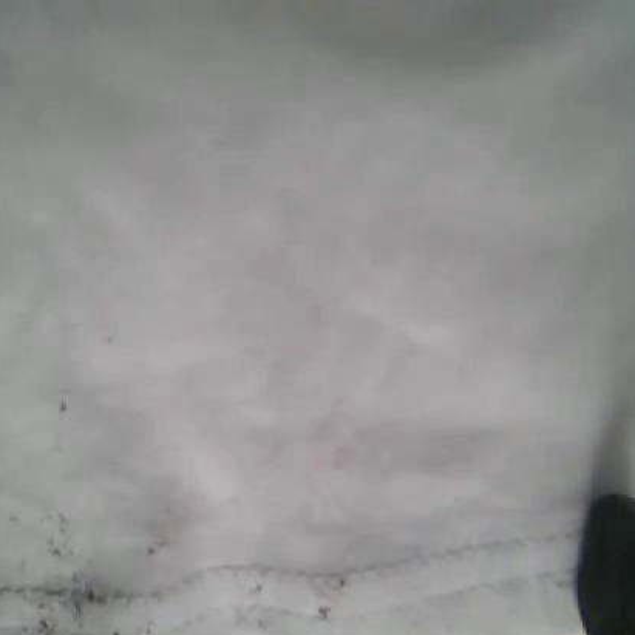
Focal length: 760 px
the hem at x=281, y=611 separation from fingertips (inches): 0.5
